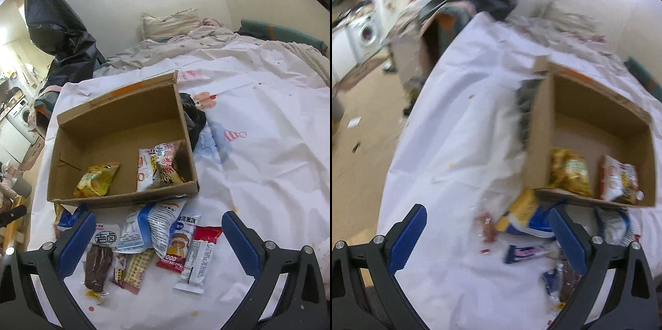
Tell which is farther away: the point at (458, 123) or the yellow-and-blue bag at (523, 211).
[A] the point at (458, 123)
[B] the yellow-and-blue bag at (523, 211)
[A] the point at (458, 123)
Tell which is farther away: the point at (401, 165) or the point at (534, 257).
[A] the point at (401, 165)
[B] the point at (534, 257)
[A] the point at (401, 165)
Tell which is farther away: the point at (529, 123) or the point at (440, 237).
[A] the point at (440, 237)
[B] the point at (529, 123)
[B] the point at (529, 123)
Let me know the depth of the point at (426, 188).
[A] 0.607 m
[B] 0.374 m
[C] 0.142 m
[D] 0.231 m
[D] 0.231 m
